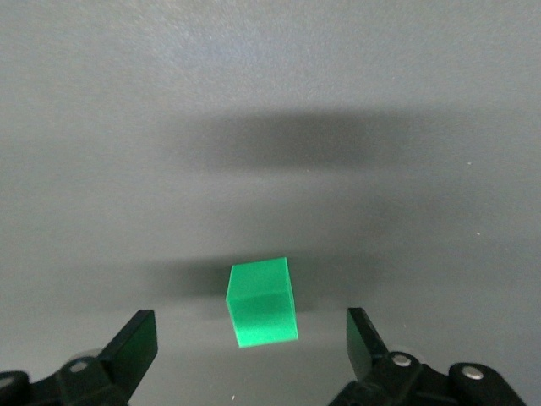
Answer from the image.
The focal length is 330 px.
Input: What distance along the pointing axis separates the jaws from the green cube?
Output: about 1.3 cm
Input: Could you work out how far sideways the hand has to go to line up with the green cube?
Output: right 0.5 cm
